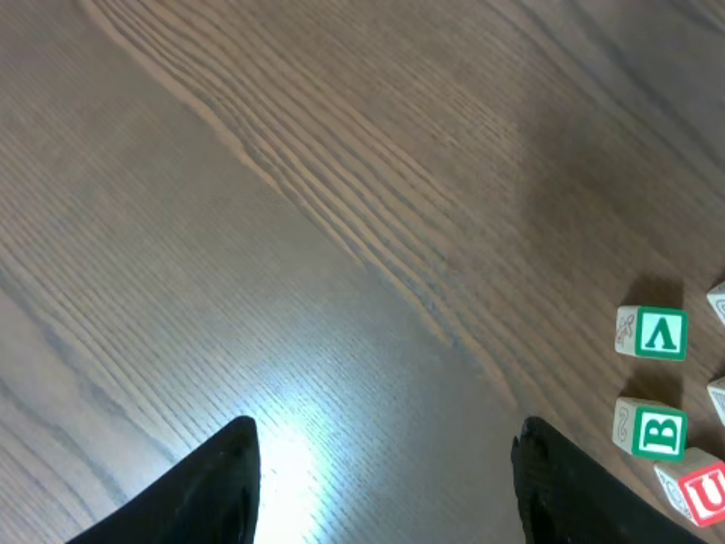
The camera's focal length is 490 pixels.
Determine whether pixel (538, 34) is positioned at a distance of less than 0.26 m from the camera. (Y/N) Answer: N
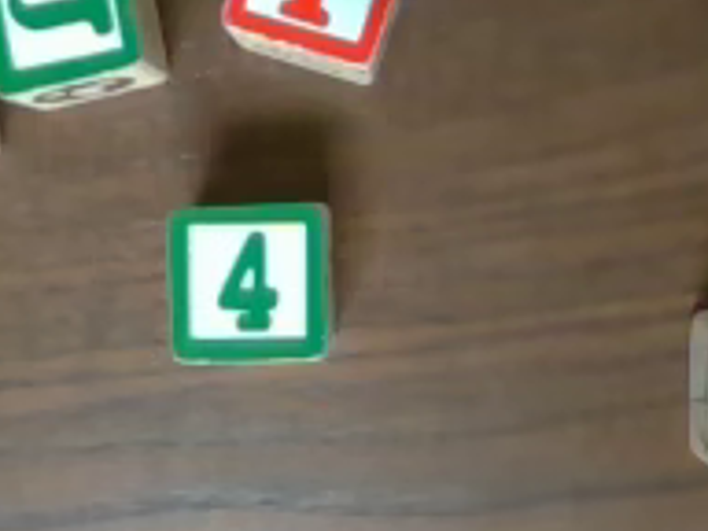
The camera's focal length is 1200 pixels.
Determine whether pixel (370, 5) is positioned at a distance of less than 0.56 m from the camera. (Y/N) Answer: Y
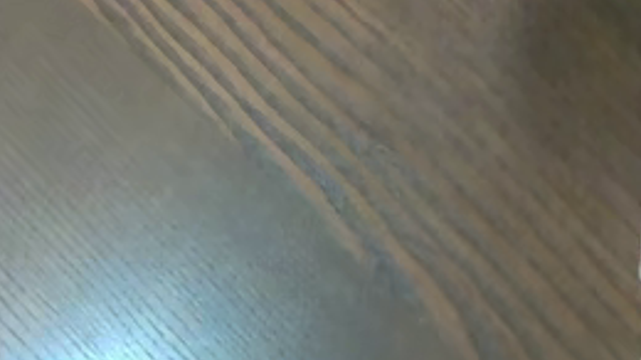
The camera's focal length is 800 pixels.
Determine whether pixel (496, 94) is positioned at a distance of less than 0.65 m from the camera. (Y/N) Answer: Y
